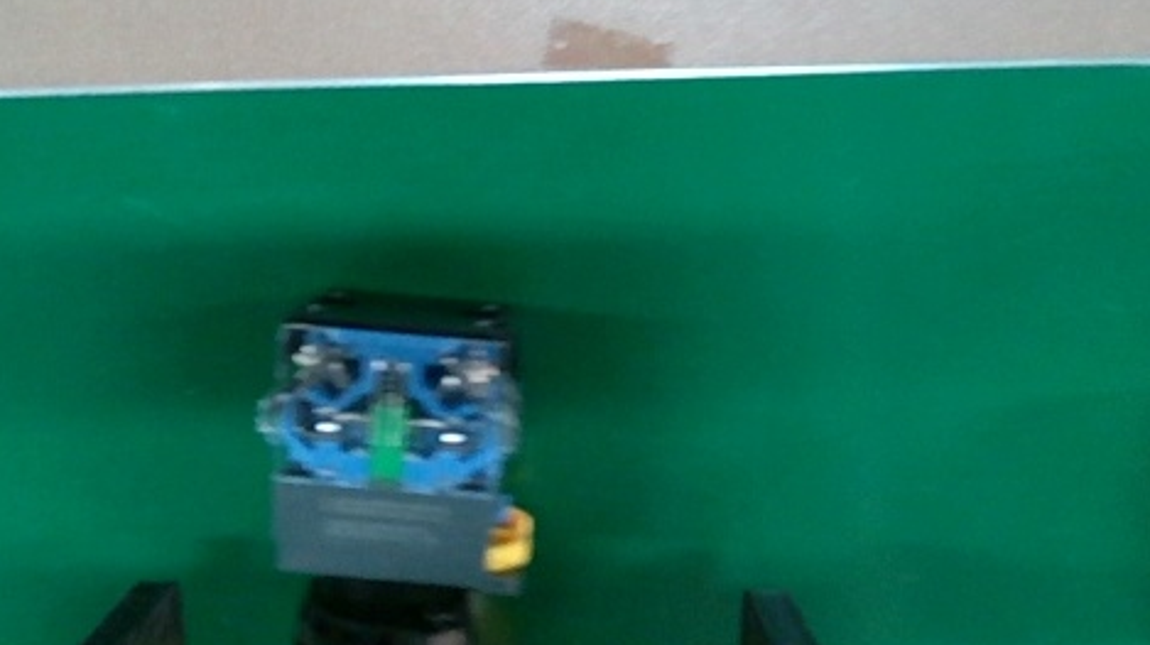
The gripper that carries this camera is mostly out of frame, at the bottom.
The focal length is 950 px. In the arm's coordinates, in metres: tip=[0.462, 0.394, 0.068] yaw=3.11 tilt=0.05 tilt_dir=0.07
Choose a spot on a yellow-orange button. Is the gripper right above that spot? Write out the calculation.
Yellow-orange button: at (386, 496)
Spot straight below the gripper: (471, 614)
Gap right in the image ≈ -0.010 m
Gap up in the image ≈ 0.028 m
Image right, in the arm's axes = (cos(yaw), sin(yaw)) = (cos(3.11), sin(3.11)) = (-1.000, 0.032)
Image up, in the arm's axes = (-sin(yaw), cos(yaw)) = (-0.032, -1.000)
Move = gap right * image right + gap up * image up = -0.010 * (-1.000, 0.032) + 0.028 * (-0.032, -1.000) = (0.009, -0.028) m
Goal = tip + move = (0.462, 0.394) + (0.009, -0.028) = (0.471, 0.366) m
Length of the move = sqrt(0.009^2 + (-0.028)^2) = 0.029 m
Lined up (within 0.02 m)? 0.029 >= 0.02, so no
